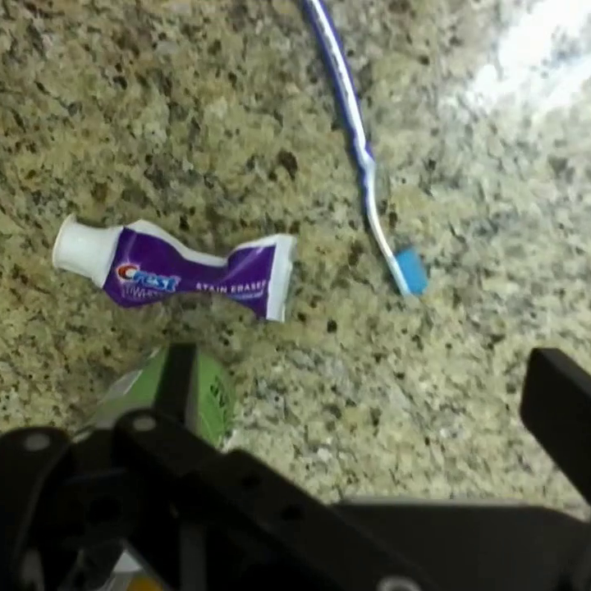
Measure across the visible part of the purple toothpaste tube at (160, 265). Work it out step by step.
Real size: about 12.7 cm
Edge pixels: (52, 255), (289, 279)
Size in pixels = sqrt((289 - 52)^2 + (279 - 255)^2) = 238 px
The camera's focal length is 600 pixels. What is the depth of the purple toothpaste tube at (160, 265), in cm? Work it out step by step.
Depth = focal length * real size / size in pixels = 600 * 12.7 / 238 = 32.0 cm
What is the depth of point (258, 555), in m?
0.080
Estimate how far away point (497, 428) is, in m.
0.340
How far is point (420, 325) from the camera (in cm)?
32.8
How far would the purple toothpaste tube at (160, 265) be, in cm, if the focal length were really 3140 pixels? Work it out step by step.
Depth = focal length * real size / size in pixels = 3140 * 12.7 / 238 = 167.6 cm
